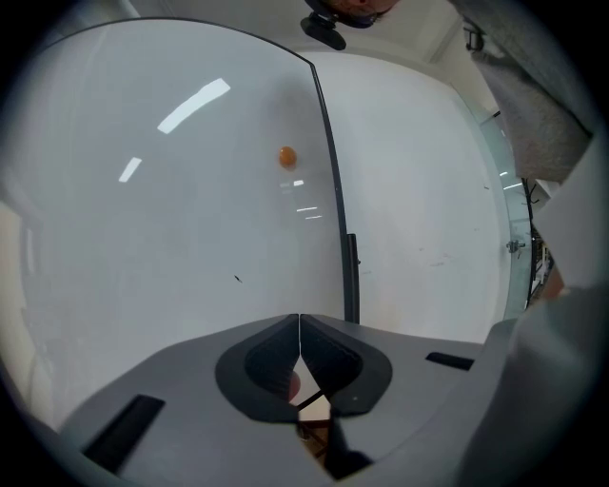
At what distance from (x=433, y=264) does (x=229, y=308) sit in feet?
2.460

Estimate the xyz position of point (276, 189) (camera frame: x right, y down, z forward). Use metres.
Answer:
(-0.040, -0.078, 0.196)

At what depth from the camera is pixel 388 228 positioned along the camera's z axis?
1.696 ft

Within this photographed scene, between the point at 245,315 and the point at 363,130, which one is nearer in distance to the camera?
the point at 245,315

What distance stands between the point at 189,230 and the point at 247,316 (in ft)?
0.395

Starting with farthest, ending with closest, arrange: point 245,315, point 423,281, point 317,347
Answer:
point 423,281
point 245,315
point 317,347

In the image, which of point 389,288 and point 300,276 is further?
point 389,288

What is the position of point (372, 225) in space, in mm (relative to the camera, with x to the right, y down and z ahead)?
(263, -72, 523)

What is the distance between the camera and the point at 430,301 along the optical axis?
1.662 ft

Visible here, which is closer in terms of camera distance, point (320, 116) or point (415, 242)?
point (320, 116)

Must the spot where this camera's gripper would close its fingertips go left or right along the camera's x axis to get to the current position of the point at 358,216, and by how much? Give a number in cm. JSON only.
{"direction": "right", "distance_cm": 19.8}

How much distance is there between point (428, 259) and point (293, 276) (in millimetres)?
633

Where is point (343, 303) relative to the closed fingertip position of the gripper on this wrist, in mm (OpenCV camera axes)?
(71, 66, 160)

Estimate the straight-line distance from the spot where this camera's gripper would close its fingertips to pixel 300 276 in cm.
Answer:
10.2

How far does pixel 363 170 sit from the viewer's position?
52.0 centimetres

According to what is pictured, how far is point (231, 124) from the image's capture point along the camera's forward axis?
6.12 inches

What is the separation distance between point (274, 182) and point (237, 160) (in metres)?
0.059

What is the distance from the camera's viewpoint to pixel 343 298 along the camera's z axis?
0.884ft

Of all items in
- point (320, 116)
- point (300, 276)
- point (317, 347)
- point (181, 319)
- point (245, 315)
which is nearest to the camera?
point (317, 347)

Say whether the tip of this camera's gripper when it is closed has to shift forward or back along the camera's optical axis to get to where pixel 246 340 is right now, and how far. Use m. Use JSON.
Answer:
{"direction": "back", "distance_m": 0.046}

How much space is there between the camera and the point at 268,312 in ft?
0.583

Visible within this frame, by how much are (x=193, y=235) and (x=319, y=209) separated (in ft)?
0.620

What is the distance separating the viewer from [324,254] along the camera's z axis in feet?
0.800

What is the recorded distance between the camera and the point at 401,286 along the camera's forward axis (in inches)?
20.30

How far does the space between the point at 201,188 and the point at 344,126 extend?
669 mm

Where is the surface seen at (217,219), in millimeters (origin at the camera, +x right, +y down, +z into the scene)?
(-99, -29, 148)

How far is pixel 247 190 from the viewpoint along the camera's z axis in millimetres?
171
